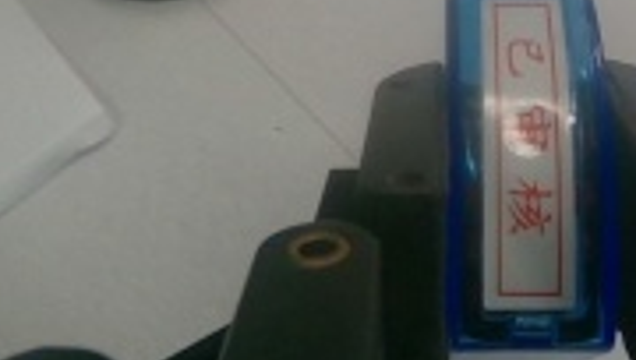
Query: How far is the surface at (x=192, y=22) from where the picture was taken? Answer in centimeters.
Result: 23 cm
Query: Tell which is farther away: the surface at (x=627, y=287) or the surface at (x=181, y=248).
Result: the surface at (x=181, y=248)
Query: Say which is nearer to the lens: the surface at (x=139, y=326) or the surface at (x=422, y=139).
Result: the surface at (x=422, y=139)
